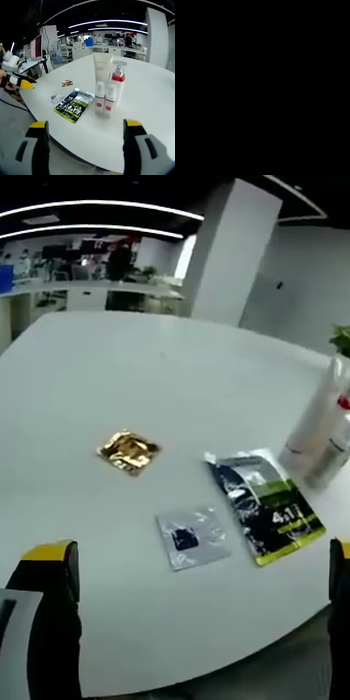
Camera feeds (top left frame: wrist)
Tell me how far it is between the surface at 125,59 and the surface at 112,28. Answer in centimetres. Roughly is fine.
around 537 cm
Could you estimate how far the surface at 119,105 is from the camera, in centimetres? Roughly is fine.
around 27 cm
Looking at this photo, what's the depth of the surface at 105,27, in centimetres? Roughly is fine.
around 426 cm
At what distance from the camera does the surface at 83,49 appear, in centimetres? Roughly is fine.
around 259 cm
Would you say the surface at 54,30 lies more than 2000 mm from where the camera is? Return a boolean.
true
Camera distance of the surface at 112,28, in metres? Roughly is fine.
around 4.19 m
